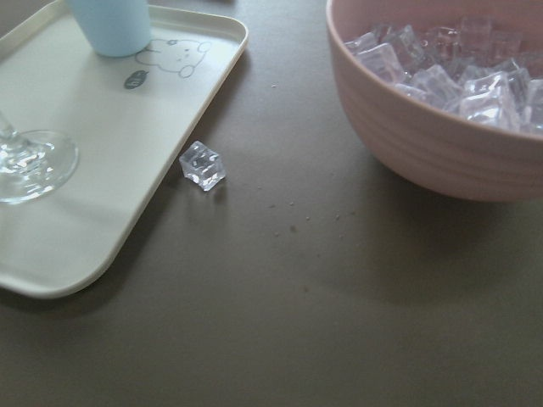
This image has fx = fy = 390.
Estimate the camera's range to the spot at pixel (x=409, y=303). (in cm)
19.8 cm.
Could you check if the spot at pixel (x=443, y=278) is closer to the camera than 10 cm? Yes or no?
No.
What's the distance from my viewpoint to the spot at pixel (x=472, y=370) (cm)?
17.7 cm.
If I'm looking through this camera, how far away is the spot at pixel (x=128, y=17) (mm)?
325 mm.
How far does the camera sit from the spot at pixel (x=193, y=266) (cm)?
21.6 cm.
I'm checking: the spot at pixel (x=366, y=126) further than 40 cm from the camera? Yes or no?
No.
